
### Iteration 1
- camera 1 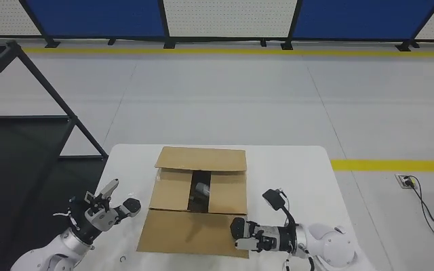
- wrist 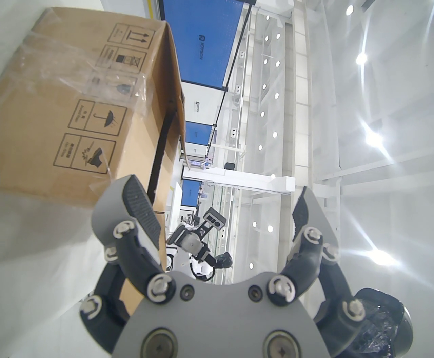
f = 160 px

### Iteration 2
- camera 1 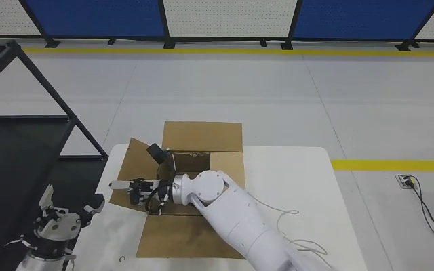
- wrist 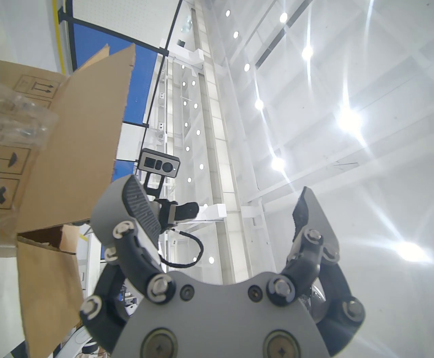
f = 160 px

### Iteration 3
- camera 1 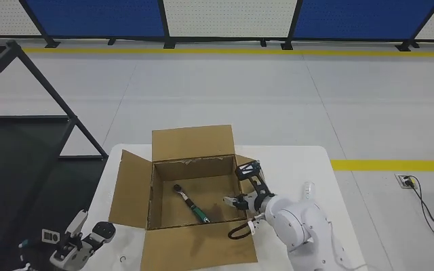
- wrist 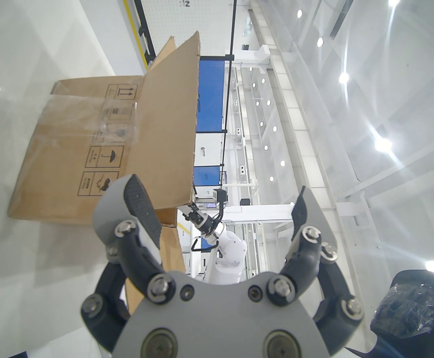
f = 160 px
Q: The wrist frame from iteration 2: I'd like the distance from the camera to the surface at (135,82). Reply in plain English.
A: Around 89.0 inches.
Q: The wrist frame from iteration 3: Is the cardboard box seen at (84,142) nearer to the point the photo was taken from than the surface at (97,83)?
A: yes
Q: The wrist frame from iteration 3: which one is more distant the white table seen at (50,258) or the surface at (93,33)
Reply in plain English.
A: The surface at (93,33) is further.
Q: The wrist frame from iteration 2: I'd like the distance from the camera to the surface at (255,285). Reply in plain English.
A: The camera is 2.5 inches from the surface at (255,285).
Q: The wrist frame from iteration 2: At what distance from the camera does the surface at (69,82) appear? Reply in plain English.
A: 8.5 inches, roughly.
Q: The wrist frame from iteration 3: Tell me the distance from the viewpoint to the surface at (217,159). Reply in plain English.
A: About 171.3 inches.
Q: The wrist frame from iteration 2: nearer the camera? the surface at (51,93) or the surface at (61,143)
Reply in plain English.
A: The surface at (61,143), I think.
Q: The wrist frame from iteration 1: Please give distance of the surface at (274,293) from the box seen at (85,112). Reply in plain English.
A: 8.2 inches
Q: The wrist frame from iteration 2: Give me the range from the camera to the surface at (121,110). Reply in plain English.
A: That's 7.0 inches.
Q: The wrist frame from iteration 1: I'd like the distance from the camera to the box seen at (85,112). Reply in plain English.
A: Somewhere near 6.0 inches.
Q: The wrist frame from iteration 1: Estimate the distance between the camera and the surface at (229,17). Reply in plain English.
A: 72.3 inches.
